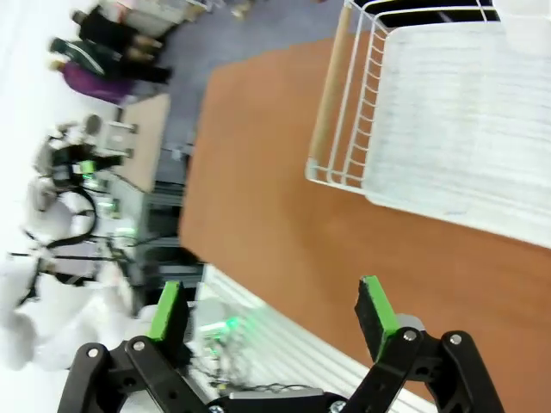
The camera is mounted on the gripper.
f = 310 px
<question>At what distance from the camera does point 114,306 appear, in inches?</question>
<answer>Estimated at 29.3in.</answer>
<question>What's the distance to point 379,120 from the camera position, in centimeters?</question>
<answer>The camera is 50.2cm from point 379,120.</answer>
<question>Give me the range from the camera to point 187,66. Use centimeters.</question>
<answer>Somewhere near 339.6cm.</answer>
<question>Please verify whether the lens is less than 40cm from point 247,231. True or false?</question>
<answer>False</answer>
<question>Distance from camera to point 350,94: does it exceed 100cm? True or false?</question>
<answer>False</answer>
